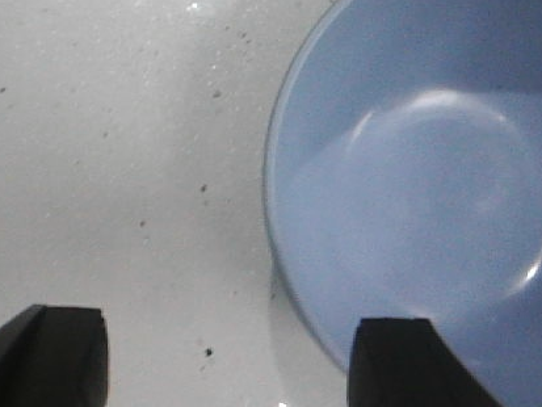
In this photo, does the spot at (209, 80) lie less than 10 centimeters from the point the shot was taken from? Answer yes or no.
No.
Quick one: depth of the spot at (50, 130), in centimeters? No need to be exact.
23 centimeters.
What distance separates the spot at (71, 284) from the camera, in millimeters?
221 millimeters.
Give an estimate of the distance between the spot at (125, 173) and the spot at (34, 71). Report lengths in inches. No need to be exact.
2 inches.
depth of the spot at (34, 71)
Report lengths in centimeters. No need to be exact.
23 centimeters.
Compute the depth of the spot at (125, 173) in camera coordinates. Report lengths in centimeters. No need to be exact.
23 centimeters.
